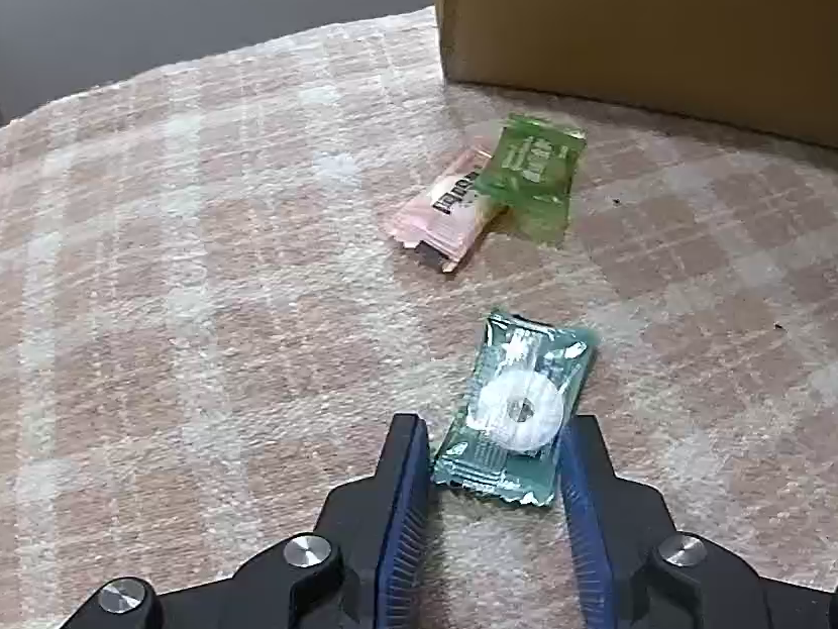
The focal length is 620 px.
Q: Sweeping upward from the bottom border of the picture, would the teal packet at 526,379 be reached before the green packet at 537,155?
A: yes
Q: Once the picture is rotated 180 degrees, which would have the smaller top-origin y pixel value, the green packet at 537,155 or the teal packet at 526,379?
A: the teal packet
